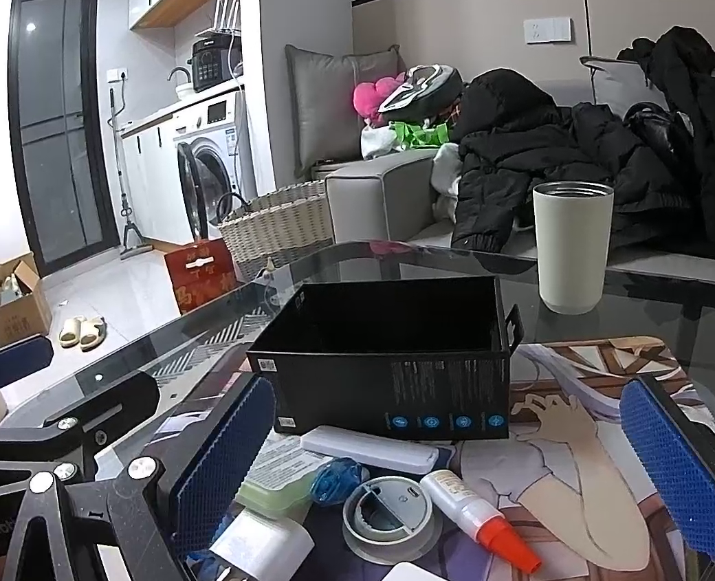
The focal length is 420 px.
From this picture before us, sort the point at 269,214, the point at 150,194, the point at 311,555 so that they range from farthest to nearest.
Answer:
the point at 150,194
the point at 269,214
the point at 311,555

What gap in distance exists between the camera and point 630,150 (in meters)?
0.715

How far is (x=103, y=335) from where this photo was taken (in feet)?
5.199

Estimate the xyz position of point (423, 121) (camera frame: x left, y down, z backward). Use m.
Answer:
(-0.206, -0.560, -1.310)

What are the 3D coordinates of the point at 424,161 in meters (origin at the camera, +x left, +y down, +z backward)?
(-0.167, -0.332, -1.046)

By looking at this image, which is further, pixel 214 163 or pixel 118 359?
pixel 214 163

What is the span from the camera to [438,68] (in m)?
1.353

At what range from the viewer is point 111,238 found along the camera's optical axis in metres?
2.824

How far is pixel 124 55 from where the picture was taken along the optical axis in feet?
8.203

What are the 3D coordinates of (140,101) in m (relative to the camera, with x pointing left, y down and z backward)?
(1.747, -1.367, -2.703)

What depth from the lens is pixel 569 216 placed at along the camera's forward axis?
35.2cm

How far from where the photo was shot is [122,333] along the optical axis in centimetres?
162.1

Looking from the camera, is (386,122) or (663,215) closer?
(663,215)

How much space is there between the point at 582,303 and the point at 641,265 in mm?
396

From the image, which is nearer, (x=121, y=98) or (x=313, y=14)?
(x=313, y=14)

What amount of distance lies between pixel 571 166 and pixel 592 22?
70.3cm

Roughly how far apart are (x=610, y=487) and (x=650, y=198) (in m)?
0.674

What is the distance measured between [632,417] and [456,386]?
6.42 inches

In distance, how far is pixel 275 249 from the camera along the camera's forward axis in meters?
1.283

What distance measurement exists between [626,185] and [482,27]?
996mm

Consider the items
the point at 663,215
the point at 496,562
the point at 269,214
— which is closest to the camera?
the point at 496,562

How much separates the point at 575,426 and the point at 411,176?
2.775 ft

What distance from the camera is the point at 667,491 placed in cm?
6.6
